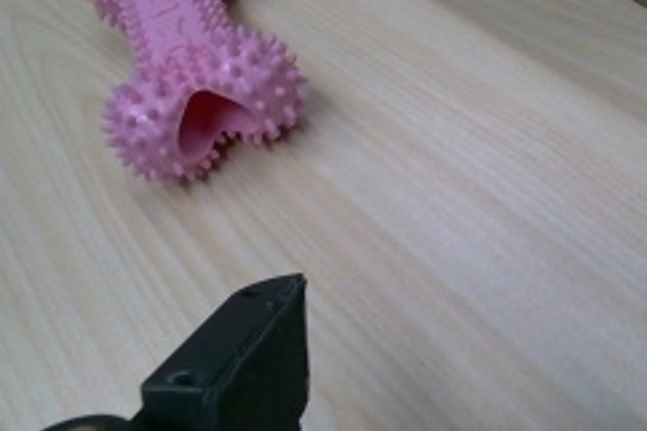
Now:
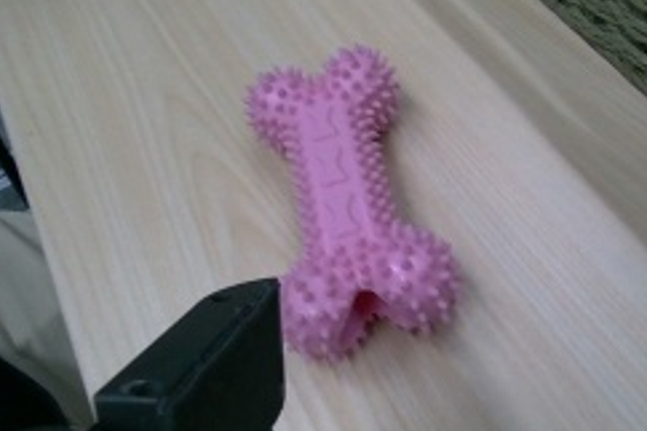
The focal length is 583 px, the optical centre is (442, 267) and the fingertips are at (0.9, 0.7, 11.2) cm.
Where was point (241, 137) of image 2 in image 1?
[91, 33]
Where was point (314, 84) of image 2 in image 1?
out of view
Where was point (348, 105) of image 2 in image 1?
out of view
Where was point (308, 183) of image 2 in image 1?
[138, 18]
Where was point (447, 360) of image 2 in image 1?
[306, 165]
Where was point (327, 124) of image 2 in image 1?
out of view
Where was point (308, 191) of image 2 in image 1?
[139, 24]
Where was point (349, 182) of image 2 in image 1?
[180, 7]
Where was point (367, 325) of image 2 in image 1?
[218, 146]
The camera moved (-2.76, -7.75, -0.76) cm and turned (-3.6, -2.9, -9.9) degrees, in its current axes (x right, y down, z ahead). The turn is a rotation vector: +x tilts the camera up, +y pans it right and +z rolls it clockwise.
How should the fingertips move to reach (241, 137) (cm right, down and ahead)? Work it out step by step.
In image 1: (91, 33)
Lens distortion: small
With the camera's turn undone = (91, 33) rotated by (3.6, 2.9, 9.9) degrees = (168, -59)
Disparity in y = -59 - 137 = -196 px
Pixels from centre = -59 - 267 = -326 px
Depth = (focal length * move down - pixels from centre * move ahead) / disparity = (583 * (-7.75) - (-326) * (-0.76)) / (-196) = (-4518.25 - 247.76) / (-196) = -4766.01 / (-196) = 24.3 cm
Right of the camera = (x - centre x) * depth / focal length = (241 - 442) * 24.3 / 583 = -8.4 cm
Down from the camera = (y - centre y) * depth / focal length = (137 - 267) * 24.3 / 583 = -5.4 cm
From the fingertips = (right, down, depth) - fingertips = (-8.4, -5.4, 24.3) - (0.9, 0.7, 11.2) = (-9.3, -6.1, 13.1) cm
Between the fingers? no
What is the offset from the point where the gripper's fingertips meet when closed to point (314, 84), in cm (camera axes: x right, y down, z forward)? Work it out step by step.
In image 1: out of view, so can't triangulate
Depth by eye ~ 21.2 cm
Right of the camera = (x - centre x) * depth / focal length = (314 - 442) * 21.2 / 583 = -4.7 cm
Down from the camera = (y - centre y) * depth / focal length = (84 - 267) * 21.2 / 583 = -6.7 cm
From the fingertips = (right, down, depth) - fingertips = (-4.7, -6.7, 21.2) - (0.9, 0.7, 11.2) = (-5.6, -7.4, 10.0) cm
Between the fingers? no
